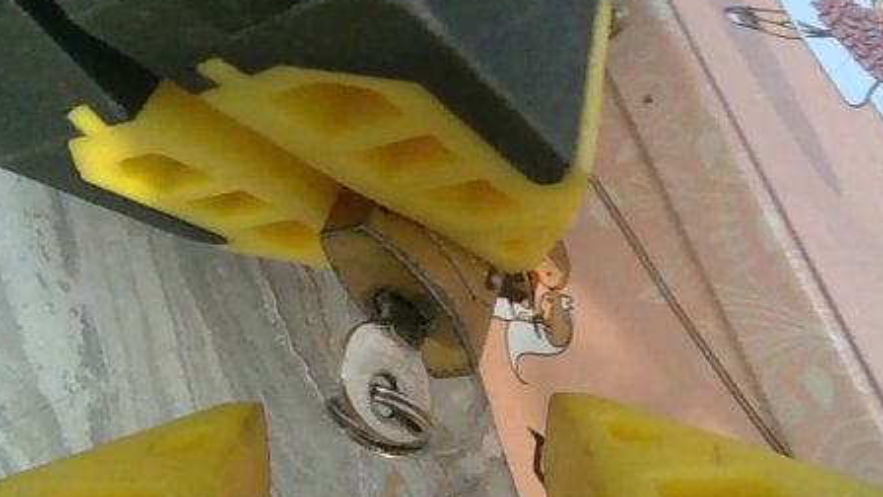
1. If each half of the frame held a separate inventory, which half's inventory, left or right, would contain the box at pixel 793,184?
right
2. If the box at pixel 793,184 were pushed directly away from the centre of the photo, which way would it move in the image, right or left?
right
